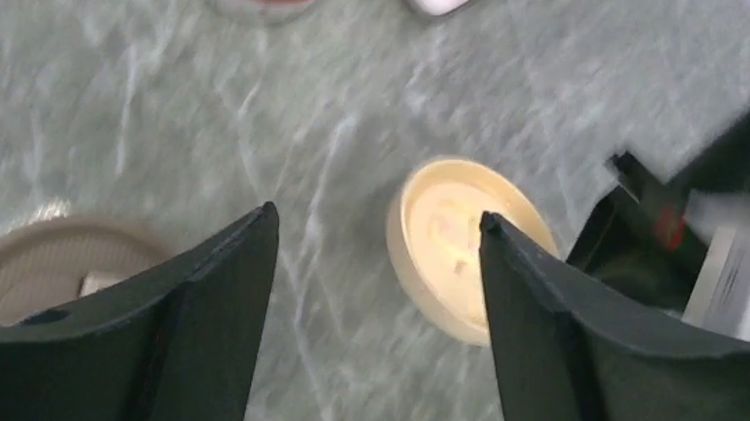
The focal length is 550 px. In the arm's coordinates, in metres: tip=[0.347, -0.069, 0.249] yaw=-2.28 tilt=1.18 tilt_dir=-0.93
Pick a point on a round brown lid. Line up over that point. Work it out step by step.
Round brown lid: pixel (54, 261)
Where the gripper would land: (214, 260)
Offset right in the image ≈ -0.086 m
Offset up in the image ≈ -0.006 m
Image right, in the arm's axes = (cos(yaw), sin(yaw)) = (cos(-2.28), sin(-2.28)) = (-0.651, -0.759)
Image up, in the arm's axes = (-sin(yaw), cos(yaw)) = (0.759, -0.651)
Move = offset right × image right + offset up × image up = -0.086 × (-0.651, -0.759) + (-0.006) × (0.759, -0.651) = (0.051, 0.069) m
Goal = tip + move = (0.347, -0.069) + (0.051, 0.069) = (0.398, 0.000) m
Length of the move = √(0.051² + 0.069²) = 0.086 m
Lined up before moving (within 0.02 m)? 0.086 ≥ 0.02, so no
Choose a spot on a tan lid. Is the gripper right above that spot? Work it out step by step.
Tan lid: pixel (434, 236)
Where the gripper would land: (214, 260)
Offset right in the image ≈ 0.108 m
Offset up in the image ≈ 0.015 m
Image right, in the arm's axes = (cos(yaw), sin(yaw)) = (cos(-2.28), sin(-2.28)) = (-0.651, -0.759)
Image up, in the arm's axes = (-sin(yaw), cos(yaw)) = (0.759, -0.651)
Move = offset right × image right + offset up × image up = 0.108 × (-0.651, -0.759) + 0.015 × (0.759, -0.651) = (-0.059, -0.092) m
Goal = tip + move = (0.347, -0.069) + (-0.059, -0.092) = (0.288, -0.161) m
Length of the move = √((-0.059)² + (-0.092)²) = 0.109 m
Lined up (within 0.02 m)? 0.109 ≥ 0.02, so no
